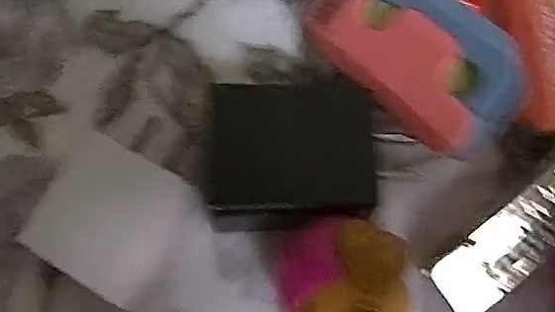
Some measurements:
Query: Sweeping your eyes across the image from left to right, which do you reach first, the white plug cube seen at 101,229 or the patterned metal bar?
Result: the white plug cube
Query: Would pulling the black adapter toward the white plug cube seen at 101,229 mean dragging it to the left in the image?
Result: yes
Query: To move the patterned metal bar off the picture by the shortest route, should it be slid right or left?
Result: right
